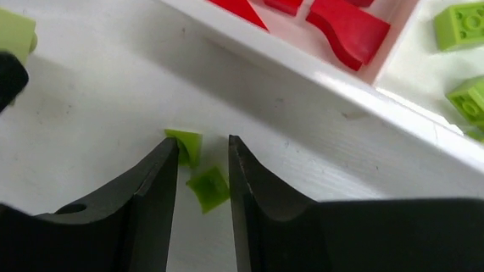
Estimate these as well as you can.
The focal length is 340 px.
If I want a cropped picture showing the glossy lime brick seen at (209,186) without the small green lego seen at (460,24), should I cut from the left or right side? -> right
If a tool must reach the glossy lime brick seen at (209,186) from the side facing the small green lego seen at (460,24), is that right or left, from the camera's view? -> right
